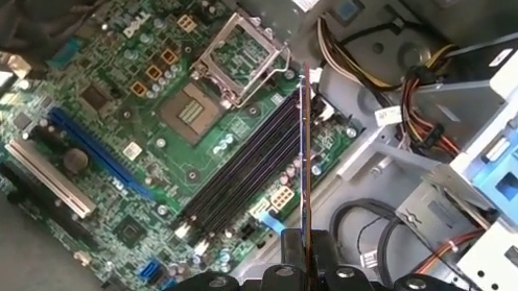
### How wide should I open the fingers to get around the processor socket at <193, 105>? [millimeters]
41 mm.

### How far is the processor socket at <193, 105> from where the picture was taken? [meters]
0.349 m.

